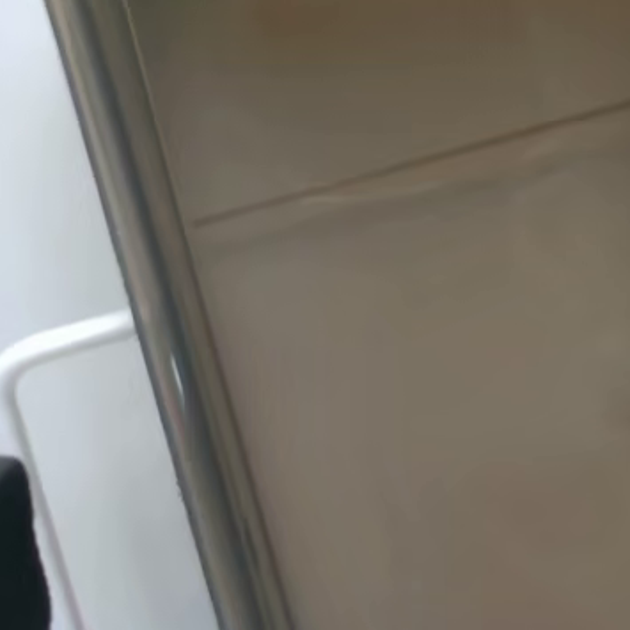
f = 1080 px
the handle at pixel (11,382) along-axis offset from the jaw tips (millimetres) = 123
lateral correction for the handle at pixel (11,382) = left
